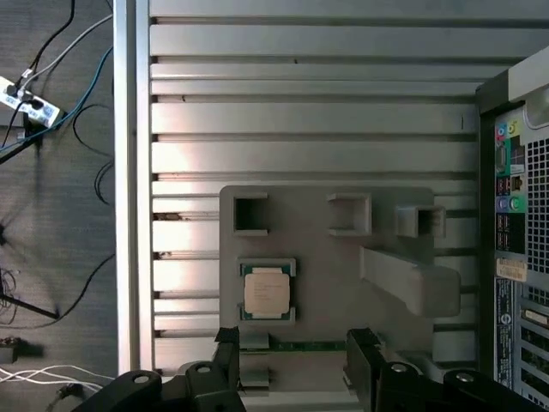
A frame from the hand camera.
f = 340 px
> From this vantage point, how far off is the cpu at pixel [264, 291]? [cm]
32.3 centimeters.
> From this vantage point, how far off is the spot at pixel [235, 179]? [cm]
34.4 centimeters.
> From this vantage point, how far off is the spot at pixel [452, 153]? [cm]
34.9 centimeters.
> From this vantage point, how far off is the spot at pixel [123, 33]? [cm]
33.4 centimeters.
